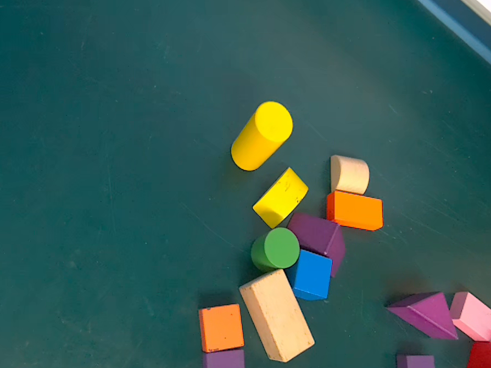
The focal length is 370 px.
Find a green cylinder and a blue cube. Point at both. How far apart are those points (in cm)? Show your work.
Green cylinder: pixel (274, 253), depth ≈ 28.0 cm
Blue cube: pixel (311, 274), depth ≈ 28.6 cm
Gap in the image plane ≈ 3.3 cm
Depth gap = 28.6 - 28.0 = 0.6 cm
Total distance = sqrt(gap in the image plane^2 + depth gap^2) = sqrt(3.3^2 + 0.6^2) = 3.4 cm
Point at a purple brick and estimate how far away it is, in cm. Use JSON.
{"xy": [223, 365], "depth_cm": 26.9}
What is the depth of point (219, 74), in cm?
32.7
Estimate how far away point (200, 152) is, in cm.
30.8
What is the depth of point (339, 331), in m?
0.317
